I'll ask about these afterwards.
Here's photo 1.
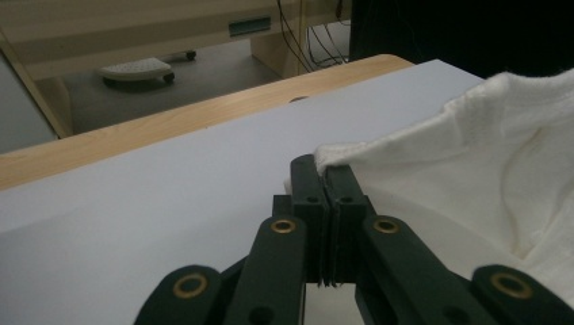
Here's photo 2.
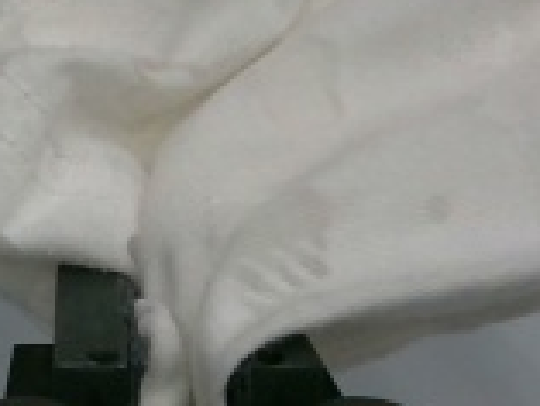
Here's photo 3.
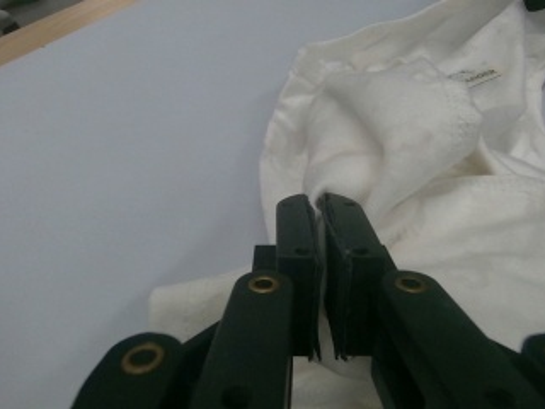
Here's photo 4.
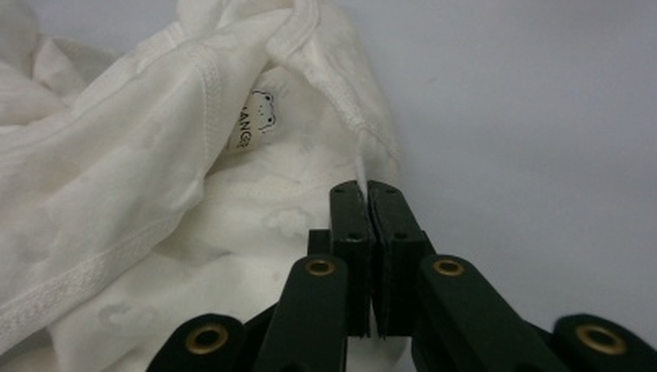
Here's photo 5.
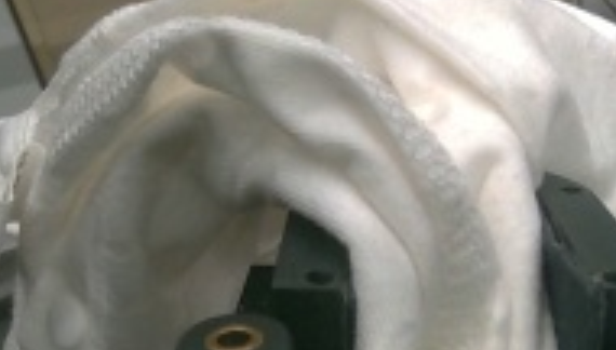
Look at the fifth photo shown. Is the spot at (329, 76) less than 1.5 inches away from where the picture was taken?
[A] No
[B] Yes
[A] No

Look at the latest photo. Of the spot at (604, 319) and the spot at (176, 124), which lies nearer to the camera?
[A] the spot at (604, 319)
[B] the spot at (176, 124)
[A] the spot at (604, 319)

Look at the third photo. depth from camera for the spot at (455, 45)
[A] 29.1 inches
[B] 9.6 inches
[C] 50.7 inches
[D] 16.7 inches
[B] 9.6 inches

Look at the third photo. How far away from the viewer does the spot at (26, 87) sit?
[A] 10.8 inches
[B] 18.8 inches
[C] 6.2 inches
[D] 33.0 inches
[A] 10.8 inches

